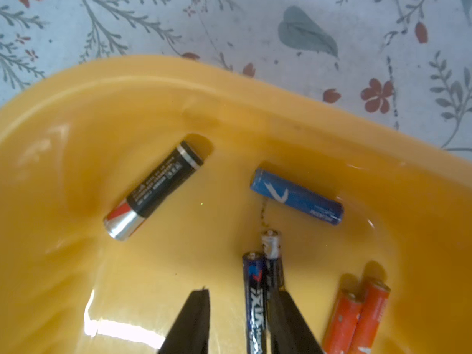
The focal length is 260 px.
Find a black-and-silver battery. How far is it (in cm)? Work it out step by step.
Position in the image: (152, 189)
Opposite edges: (109, 235), (194, 150)
Size in the image = √((194 − 109)² + (235 − 150)²) = 120 px
Real size ≈ 5.0 cm
Depth = focal length × real size / size in the image = 260 × 5.0 / 120 = 10.8 cm
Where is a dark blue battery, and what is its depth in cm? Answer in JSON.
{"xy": [254, 305], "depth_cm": 11.5}
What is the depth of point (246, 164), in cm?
12.6
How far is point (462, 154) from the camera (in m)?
0.132
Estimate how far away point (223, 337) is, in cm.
12.6
